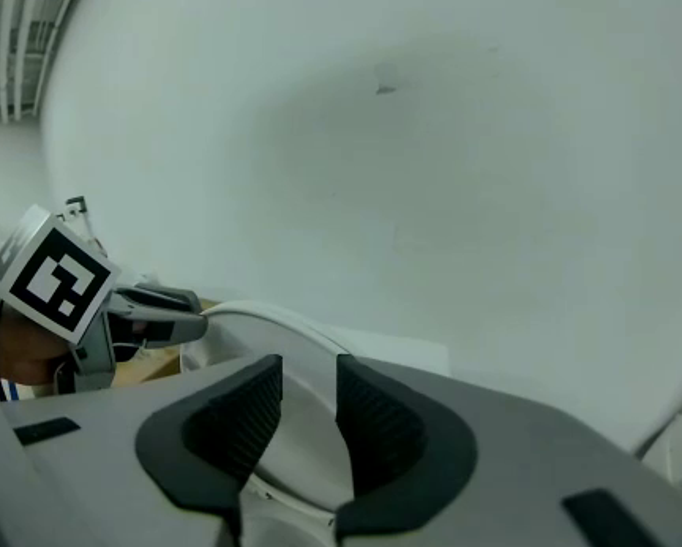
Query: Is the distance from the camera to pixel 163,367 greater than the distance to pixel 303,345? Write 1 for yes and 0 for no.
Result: 1
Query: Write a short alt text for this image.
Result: Wrist view of gripper fingers near a round white object
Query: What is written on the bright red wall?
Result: The wall is pale and plain, not red.
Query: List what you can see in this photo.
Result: A pale wall, a gripper's dark ridged fingers in front, a round white object behind them, and another gripper with a black and white square marker on the left.
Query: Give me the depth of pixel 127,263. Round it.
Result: 83 cm.
